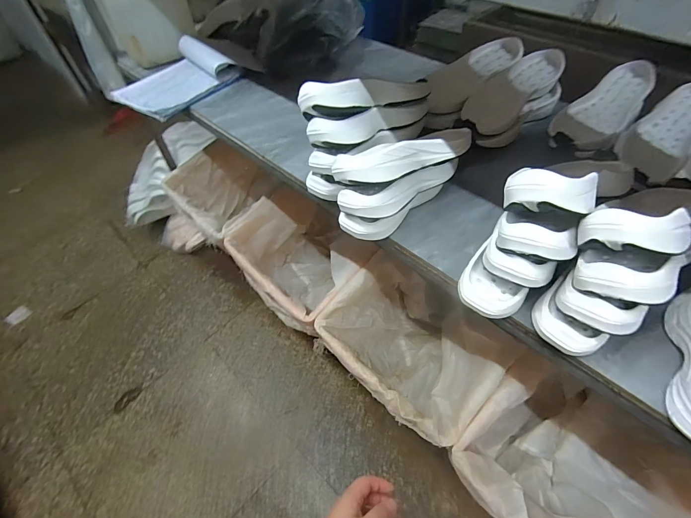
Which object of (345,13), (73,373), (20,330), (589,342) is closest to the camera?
(589,342)

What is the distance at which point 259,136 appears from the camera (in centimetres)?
80.2

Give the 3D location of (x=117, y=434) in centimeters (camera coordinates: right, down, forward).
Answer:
(-86.2, 66.5, 129.8)

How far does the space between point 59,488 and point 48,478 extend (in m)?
0.069

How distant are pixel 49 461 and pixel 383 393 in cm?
135.6

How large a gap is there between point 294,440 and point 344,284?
66.7 centimetres

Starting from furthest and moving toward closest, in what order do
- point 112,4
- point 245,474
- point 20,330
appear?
point 20,330, point 245,474, point 112,4

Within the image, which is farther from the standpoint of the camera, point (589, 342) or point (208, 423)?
point (208, 423)

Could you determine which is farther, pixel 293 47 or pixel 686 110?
pixel 293 47

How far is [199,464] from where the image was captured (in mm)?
1245

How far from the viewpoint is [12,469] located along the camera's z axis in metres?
1.250

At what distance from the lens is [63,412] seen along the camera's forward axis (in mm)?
1401

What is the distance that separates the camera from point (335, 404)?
4.407ft

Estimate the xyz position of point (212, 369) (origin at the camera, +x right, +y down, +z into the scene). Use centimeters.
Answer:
(-56.3, 46.8, 145.3)

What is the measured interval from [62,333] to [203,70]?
1.416m

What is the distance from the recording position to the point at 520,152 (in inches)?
28.85

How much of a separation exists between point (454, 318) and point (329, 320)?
1.200 feet

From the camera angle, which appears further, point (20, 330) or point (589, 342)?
point (20, 330)

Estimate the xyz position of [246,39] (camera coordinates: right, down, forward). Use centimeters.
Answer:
(-32.2, -71.4, 111.4)

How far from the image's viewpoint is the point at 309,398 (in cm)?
136.5

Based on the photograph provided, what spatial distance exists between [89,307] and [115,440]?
0.728m

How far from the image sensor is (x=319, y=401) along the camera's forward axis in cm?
135.6

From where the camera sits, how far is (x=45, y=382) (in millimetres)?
1474
